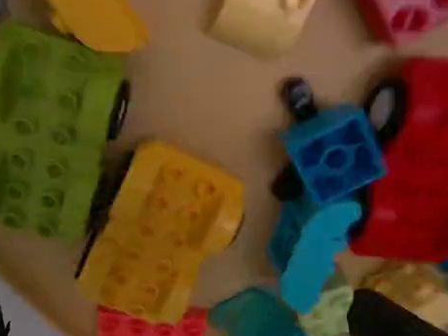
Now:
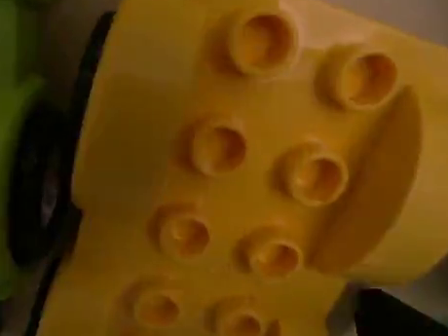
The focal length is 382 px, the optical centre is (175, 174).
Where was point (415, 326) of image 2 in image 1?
on the gripper
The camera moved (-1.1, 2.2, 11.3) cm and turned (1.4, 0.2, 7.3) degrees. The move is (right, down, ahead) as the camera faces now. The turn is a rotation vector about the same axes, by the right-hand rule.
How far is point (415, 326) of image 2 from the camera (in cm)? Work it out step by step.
In image 1: it moves with the camera, so can't triangulate
Depth by eye ≈ 7.3 cm
